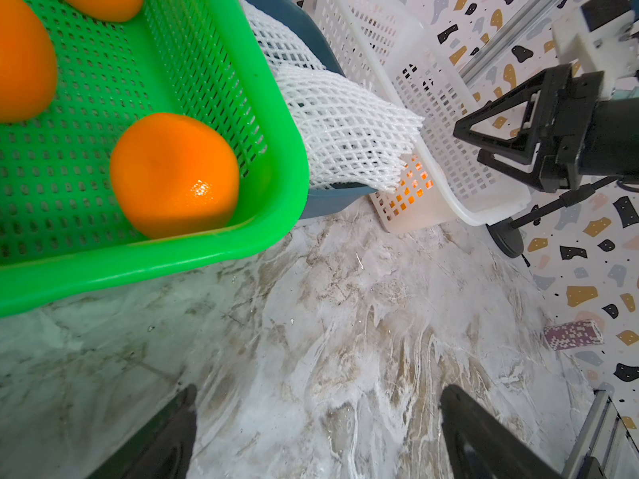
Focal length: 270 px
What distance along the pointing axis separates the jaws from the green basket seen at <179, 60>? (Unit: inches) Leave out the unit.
7.7
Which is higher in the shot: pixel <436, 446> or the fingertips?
the fingertips
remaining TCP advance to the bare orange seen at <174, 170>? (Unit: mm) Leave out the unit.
84
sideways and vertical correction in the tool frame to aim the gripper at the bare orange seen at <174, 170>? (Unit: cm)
left: 7.7; up: 5.8
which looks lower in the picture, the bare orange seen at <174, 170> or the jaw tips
the jaw tips
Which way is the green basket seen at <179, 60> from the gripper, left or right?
left
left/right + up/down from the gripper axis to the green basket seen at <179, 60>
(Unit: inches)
left: 4.4; up: 4.6
